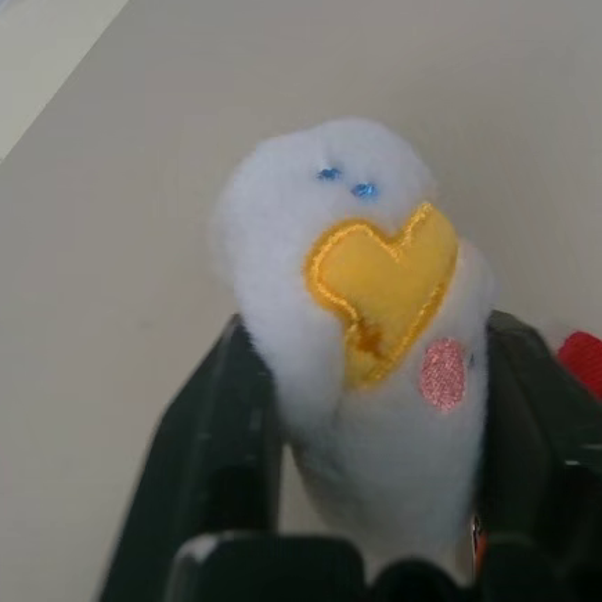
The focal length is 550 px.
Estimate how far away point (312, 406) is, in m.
0.074
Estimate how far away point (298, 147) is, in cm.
8.9
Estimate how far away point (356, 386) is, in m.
0.074
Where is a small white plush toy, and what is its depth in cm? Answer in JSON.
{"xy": [364, 298], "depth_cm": 7.5}
